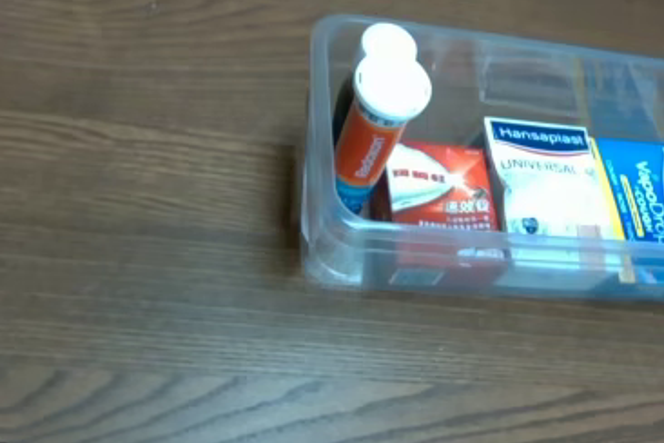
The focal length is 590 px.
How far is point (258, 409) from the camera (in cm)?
32.6
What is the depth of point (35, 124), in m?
0.36
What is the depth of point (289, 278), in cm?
35.9
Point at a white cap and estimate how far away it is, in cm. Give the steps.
Position in the image: (390, 80)
Endpoints: (355, 87), (431, 93)
Size in pixels = √((431 - 355)² + (93 - 87)²) = 76 px
Actual size ≈ 3.3 cm
Distance = focal length × actual size / size in pixels = 590 × 3.3 / 76 = 25.6 cm
